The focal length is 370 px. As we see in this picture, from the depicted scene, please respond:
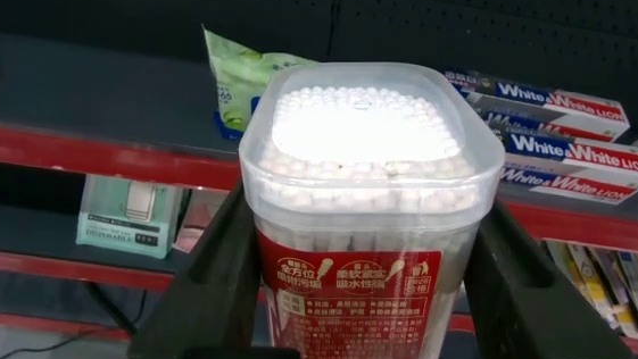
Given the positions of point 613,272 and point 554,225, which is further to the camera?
point 613,272

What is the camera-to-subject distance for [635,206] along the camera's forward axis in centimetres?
42.9

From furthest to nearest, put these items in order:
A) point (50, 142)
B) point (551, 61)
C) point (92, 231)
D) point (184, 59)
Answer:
point (92, 231) → point (551, 61) → point (184, 59) → point (50, 142)

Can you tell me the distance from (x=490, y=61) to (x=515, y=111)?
0.608 ft

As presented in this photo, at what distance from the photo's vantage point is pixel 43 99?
1.379 feet

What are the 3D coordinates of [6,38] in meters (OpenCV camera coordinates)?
(-0.384, -0.174, 0.469)

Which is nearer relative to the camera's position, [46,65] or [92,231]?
[46,65]

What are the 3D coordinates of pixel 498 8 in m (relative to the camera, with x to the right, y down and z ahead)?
(0.257, -0.245, 0.538)

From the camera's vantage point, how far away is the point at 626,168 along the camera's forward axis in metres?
0.384

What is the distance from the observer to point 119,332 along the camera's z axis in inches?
39.30

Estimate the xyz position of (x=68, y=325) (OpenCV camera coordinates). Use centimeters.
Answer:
(-66.9, 39.1, 99.9)

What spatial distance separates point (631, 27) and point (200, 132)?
61.6cm

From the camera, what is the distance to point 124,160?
0.407 metres

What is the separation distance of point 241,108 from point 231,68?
0.042 metres

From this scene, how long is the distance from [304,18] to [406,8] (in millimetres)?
152

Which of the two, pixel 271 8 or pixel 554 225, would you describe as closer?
pixel 554 225

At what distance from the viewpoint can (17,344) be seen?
107.4 centimetres

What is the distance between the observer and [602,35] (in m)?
0.548

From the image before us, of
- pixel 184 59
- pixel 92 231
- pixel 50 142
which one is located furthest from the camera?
pixel 92 231

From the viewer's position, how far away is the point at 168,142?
403 millimetres

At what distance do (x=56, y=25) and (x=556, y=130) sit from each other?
2.109ft

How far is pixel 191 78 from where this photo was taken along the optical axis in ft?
1.533

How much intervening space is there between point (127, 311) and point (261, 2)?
89.6 cm
